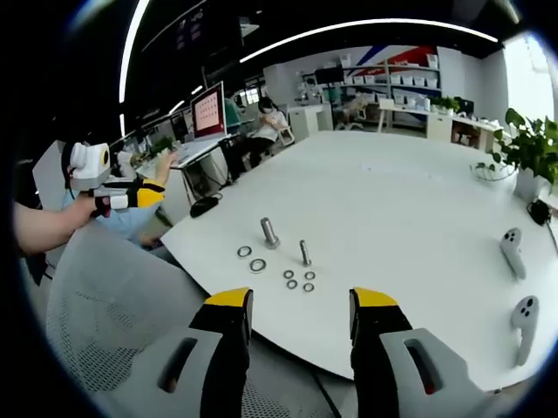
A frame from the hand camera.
Query: If I'm looking through this camera, how far away is pixel (147, 116)? Give it in cm. Roughly is fine. Return JSON.
Result: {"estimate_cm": 371}
Query: Is it pixel (193, 229) or pixel (312, 100) that's farther from the camera? Return JSON.
Result: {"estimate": "pixel (312, 100)"}
Query: the depth at pixel (380, 63)? Give it in cm. Roughly is fine. Return JSON.
Result: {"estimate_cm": 350}
Query: Say the depth of pixel (343, 253). Give it in cm. Roughly is fine. Return JSON.
Result: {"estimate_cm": 34}
